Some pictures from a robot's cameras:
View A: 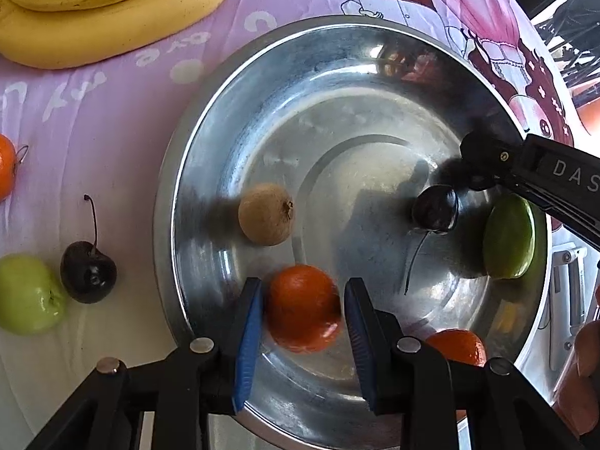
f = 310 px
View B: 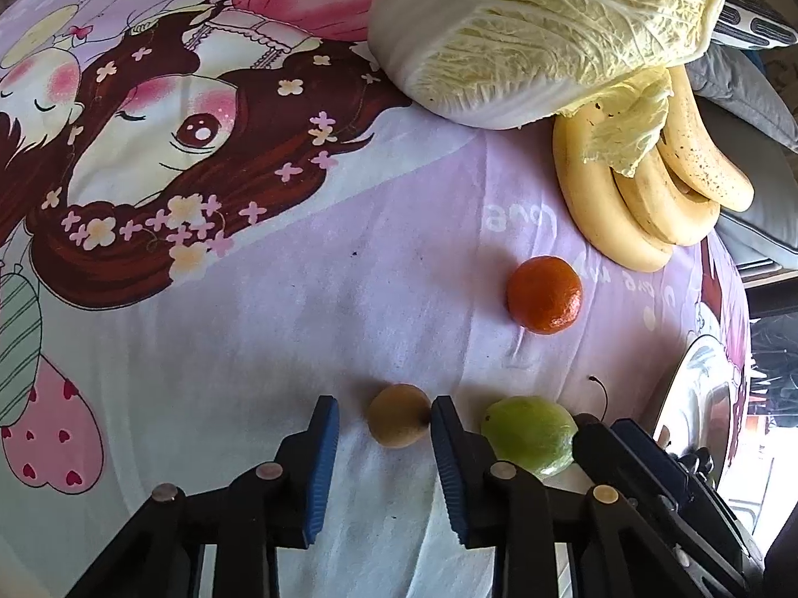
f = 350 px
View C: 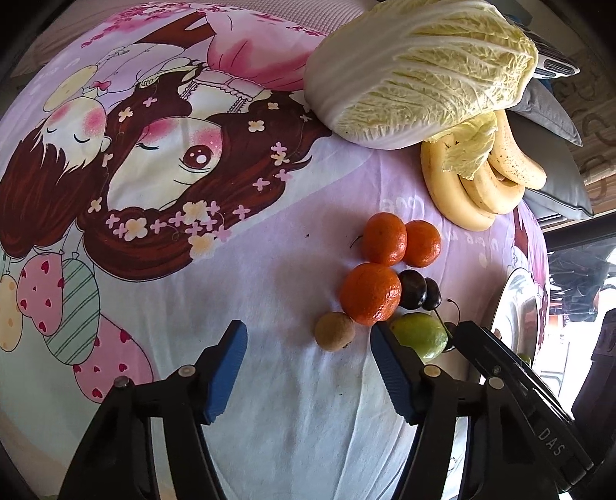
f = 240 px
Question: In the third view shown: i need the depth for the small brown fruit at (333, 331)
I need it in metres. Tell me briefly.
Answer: Around 0.137 metres.

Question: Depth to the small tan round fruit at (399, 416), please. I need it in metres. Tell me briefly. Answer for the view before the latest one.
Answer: I'd estimate 0.122 metres.

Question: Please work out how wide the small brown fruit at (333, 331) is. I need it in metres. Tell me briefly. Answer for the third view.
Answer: Around 0.025 metres across.

